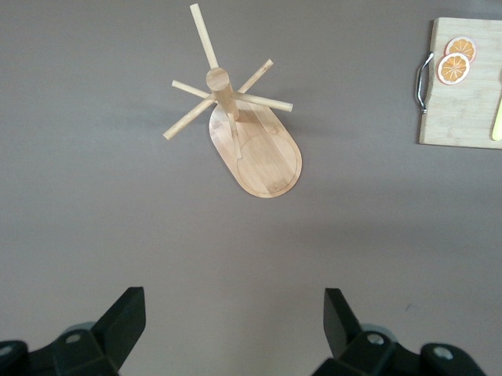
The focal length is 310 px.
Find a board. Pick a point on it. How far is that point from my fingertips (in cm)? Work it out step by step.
Where the fingertips would meet: pixel (234, 306), depth ≈ 16.4 cm
Board: pixel (459, 119), depth ≈ 59.4 cm
Ahead = object depth - fingertip depth = 59.4 - 16.4 = 43.0 cm
Right of the fingertips ≈ 41.6 cm
Down from the fingertips ≈ -20.4 cm
Straight-line distance = sqrt(ahead^2 + right^2 + down^2) = sqrt(43.0^2 + 41.6^2 + (-20.4)^2) = 63.2 cm
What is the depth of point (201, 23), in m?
0.33
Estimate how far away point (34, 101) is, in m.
0.59
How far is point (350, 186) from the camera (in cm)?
62.3
